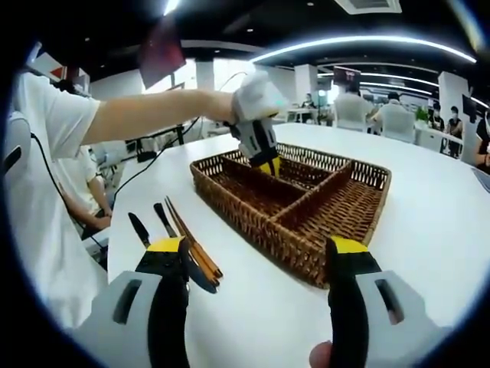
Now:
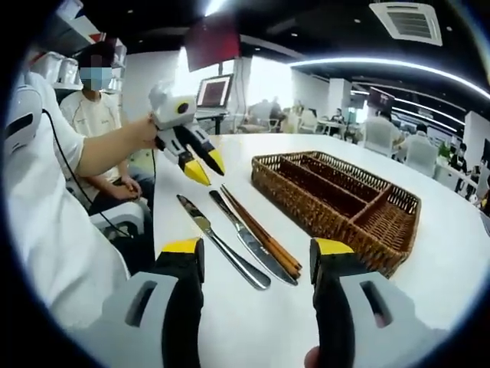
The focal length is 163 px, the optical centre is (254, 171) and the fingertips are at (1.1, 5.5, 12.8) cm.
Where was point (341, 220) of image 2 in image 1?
[259, 218]
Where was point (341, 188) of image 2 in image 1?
[277, 178]
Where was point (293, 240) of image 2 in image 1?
[219, 244]
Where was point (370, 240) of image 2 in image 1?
[295, 240]
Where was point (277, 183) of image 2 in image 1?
[207, 185]
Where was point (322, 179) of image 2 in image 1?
[258, 171]
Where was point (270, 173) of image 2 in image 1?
[200, 176]
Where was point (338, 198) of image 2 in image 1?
[276, 190]
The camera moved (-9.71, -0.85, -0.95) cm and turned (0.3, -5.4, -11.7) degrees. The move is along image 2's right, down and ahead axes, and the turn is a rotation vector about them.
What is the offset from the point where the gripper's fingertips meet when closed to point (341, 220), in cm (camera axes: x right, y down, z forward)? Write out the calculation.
Match in image 1: (259, 218)
Lens distortion: too large to triangulate
Estimated depth ≈ 17.7 cm
Right of the camera ≈ 10.8 cm
Down from the camera ≈ 6.1 cm
Offset = (right, down, depth) − fingertips = (10.8, 6.1, 17.7) − (1.1, 5.5, 12.8) = (9.7, 0.6, 4.9) cm
Between the fingers? no
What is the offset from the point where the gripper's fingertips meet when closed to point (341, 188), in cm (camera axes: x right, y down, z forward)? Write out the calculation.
Match in image 1: (277, 178)
Lens distortion: too large to triangulate
Estimated depth ≈ 25.9 cm
Right of the camera ≈ 15.3 cm
Down from the camera ≈ 3.1 cm
Offset = (right, down, depth) − fingertips = (15.3, 3.1, 25.9) − (1.1, 5.5, 12.8) = (14.2, -2.4, 13.1) cm
Between the fingers? no
